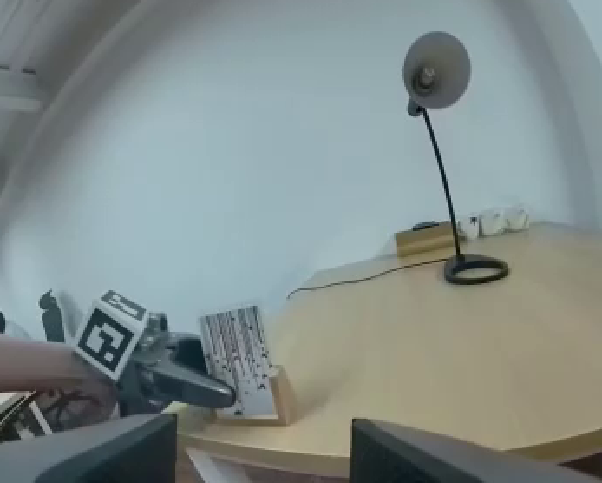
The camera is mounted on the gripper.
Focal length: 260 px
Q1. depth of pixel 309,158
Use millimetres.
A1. Around 1158 mm

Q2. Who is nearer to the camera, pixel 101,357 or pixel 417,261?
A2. Pixel 101,357

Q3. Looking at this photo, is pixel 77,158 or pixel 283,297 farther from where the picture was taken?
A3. Pixel 77,158

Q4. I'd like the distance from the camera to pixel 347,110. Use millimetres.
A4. Around 1084 mm

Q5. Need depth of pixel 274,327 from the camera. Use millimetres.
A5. Around 581 mm

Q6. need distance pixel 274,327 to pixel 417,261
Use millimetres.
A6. Around 517 mm

